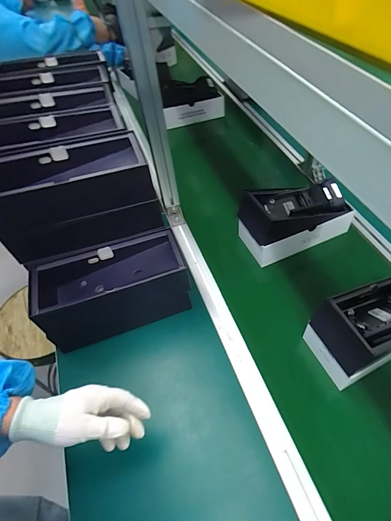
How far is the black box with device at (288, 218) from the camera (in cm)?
73.4
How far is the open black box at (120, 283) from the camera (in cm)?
57.9
